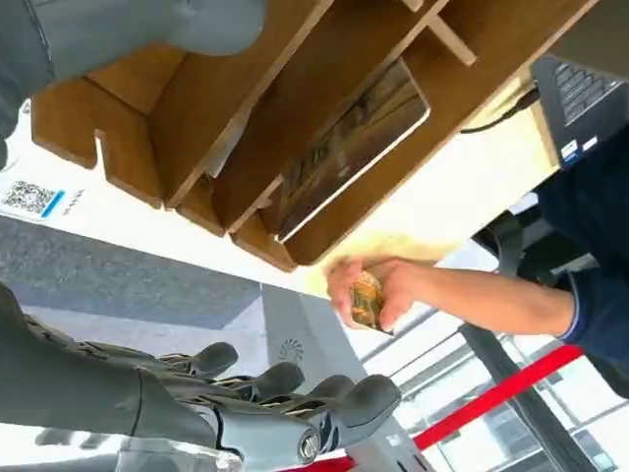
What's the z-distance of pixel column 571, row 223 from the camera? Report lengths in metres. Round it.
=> 0.64 metres
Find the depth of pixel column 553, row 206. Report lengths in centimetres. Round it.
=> 66 centimetres
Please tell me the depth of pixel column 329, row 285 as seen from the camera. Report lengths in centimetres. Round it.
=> 45 centimetres
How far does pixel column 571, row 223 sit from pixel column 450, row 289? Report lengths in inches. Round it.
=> 11 inches
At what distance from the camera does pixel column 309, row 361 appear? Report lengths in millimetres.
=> 1223 millimetres
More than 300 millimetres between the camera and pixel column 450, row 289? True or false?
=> true
